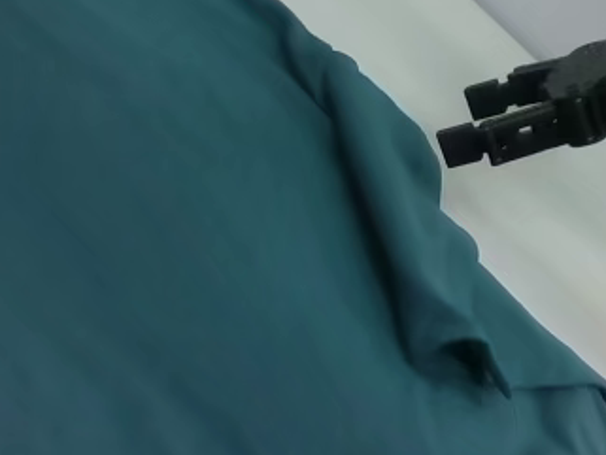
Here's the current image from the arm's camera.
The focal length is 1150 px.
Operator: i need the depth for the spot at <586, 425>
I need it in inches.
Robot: 19.3 inches.
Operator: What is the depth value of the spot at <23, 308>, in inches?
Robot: Its depth is about 13.9 inches.
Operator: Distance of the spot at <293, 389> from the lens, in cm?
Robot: I'd estimate 40.1 centimeters.
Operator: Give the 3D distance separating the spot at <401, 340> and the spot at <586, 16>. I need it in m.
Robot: roughly 0.458 meters
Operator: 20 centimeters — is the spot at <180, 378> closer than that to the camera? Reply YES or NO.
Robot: NO
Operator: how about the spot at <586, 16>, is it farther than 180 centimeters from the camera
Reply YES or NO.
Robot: NO
